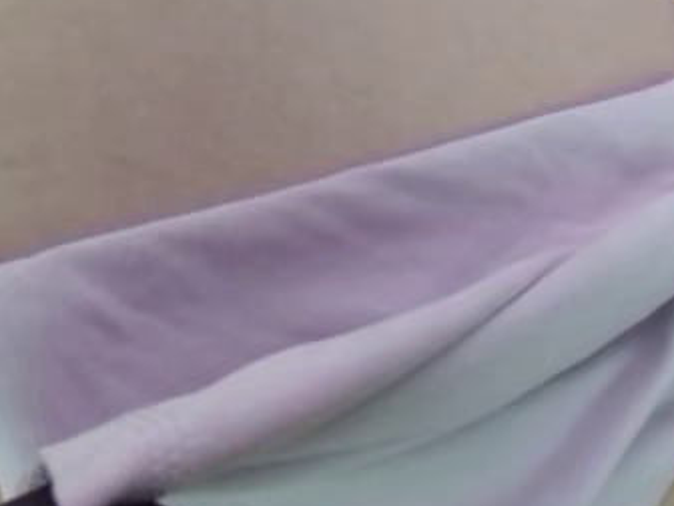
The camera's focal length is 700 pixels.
Seen from the camera, of the point at (37, 173) and the point at (642, 350) the further one is the point at (642, 350).
The Euclidean distance from the point at (554, 133) to the point at (612, 69) measures 138 mm.
The point at (612, 69) is at a depth of 411 mm.
The point at (65, 199) lies at a distance from the point at (642, 350) of about 245 mm.
Of the point at (187, 203) and the point at (554, 133), the camera is farther from the point at (554, 133).
